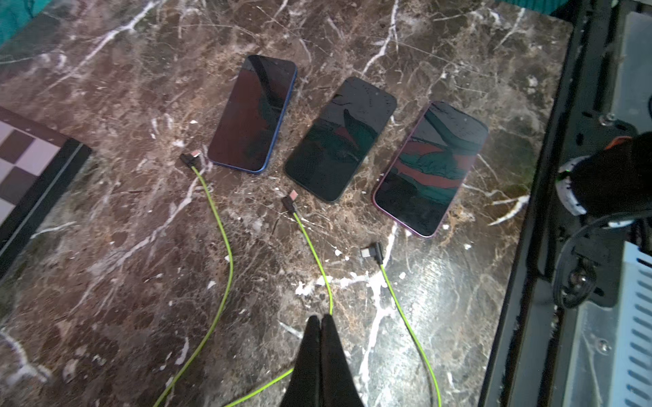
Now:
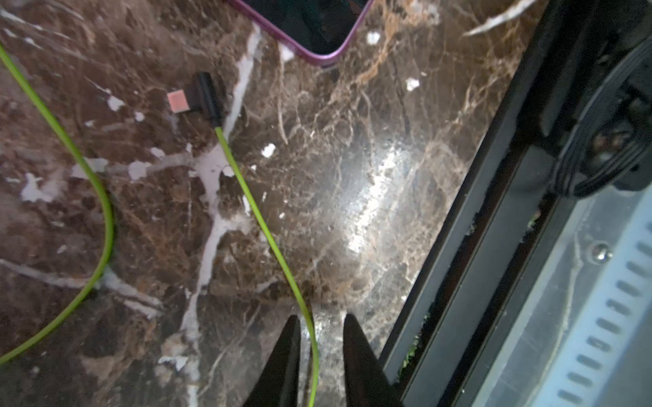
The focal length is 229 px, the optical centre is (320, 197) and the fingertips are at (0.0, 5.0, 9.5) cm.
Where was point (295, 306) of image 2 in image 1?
[421, 366]
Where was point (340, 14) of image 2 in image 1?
[434, 219]
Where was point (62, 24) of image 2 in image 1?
[322, 222]
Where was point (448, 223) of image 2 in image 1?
[501, 321]
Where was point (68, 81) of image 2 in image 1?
[321, 243]
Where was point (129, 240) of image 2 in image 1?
[338, 317]
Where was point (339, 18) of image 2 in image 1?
[433, 220]
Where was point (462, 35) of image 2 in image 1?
[487, 225]
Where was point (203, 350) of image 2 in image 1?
[370, 390]
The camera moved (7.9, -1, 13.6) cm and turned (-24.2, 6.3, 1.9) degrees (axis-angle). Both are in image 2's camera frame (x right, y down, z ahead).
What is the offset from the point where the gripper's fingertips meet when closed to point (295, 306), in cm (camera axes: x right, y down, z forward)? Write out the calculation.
Match in image 1: (421, 366)
Lens distortion: small
Corrected for the turn = (421, 366) rotated by (24.2, -6.3, -1.9) degrees = (381, 241)
Parallax in x = 381 - 295 = 86 px
Pixels from centre = 381 - 320 = 61 px
Depth = (focal length · move right - pixels from centre · move ahead) / parallax = (229 · 7.9 - 61 · 13.6) / 86 = (1809.1 - 829.6) / 86 = 979.5 / 86 = 11.4 cm
Right of the camera ≈ -1.2 cm
Down from the camera ≈ 5.1 cm
Offset = (right, down, depth) - fingertips = (-1.2, 5.1, 11.4) - (0.0, 5.0, 9.5) = (-1.2, 0.1, 1.9) cm
Would the fingertips close on that exact spot? no
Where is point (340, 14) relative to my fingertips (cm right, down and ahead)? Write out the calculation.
Match in image 1: (434, 219)
Lens distortion: small, but non-square pixels can throw off triangulation
Depth by eye ≈ 9.5 cm
Right of the camera ≈ 0.8 cm
Down from the camera ≈ -7.1 cm
Offset = (right, down, depth) - fingertips = (0.8, -7.1, 9.5) - (0.0, 5.0, 9.5) = (0.8, -12.1, 0.0) cm
Would the fingertips close on that exact spot? no
